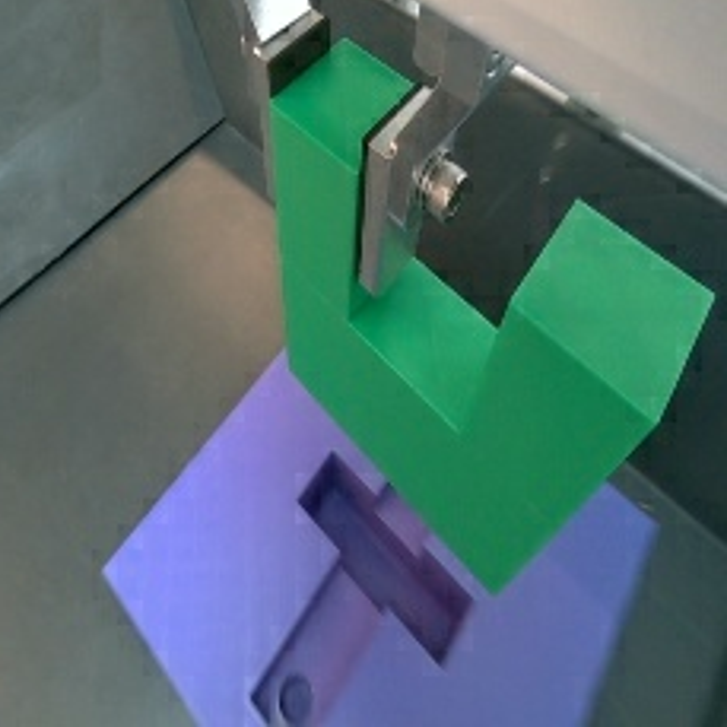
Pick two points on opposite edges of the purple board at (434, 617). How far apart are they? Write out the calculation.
Real size ≈ 25.3 cm
Edge pixels: (155, 506), (598, 682)
Size in pixels = sqrt((598 - 155)^2 + (682 - 506)^2) = 477 px
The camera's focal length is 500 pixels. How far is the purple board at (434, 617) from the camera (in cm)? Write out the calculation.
Depth = focal length * real size / size in pixels = 500 * 25.3 / 477 = 26.5 cm
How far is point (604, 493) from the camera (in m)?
0.30
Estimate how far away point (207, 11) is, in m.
0.50
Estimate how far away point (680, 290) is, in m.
0.10
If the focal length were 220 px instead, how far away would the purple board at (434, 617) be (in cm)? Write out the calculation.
Depth = focal length * real size / size in pixels = 220 * 25.3 / 477 = 11.7 cm
